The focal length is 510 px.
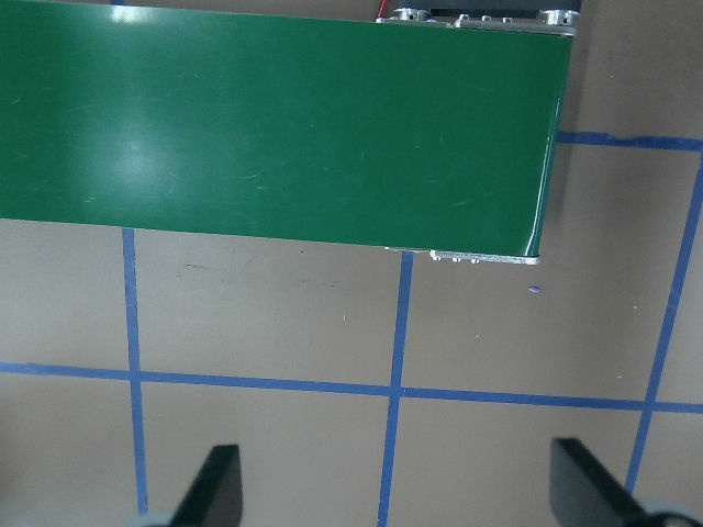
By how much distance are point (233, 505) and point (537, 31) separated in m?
0.33

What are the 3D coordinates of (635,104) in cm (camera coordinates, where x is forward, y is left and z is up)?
(40.6, -22.4, 12.7)

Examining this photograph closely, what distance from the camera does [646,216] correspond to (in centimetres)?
42.9

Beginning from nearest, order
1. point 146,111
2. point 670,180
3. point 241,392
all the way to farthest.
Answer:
point 146,111 → point 670,180 → point 241,392

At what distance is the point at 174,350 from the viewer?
1.541ft

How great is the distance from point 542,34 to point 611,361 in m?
0.30

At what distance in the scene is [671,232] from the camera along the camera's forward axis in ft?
1.42

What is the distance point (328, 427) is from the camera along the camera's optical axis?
488mm

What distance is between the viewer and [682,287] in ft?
1.46

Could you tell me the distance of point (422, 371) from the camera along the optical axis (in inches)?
18.53

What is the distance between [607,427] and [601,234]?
0.625 ft

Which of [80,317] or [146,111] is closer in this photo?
[146,111]

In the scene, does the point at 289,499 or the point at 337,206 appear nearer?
the point at 337,206

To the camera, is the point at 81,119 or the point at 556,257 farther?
the point at 556,257

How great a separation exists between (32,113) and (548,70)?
1.161ft

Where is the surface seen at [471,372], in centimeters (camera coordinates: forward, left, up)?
(47.0, -10.7, -10.2)

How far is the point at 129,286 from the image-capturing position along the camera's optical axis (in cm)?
45.4

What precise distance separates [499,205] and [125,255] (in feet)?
1.04

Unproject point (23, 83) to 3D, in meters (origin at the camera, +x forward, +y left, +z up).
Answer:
(0.346, 0.228, 0.123)

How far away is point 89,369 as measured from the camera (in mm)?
476

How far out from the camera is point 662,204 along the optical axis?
427 mm

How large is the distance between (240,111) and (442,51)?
142 mm

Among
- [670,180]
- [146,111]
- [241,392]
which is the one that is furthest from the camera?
[241,392]
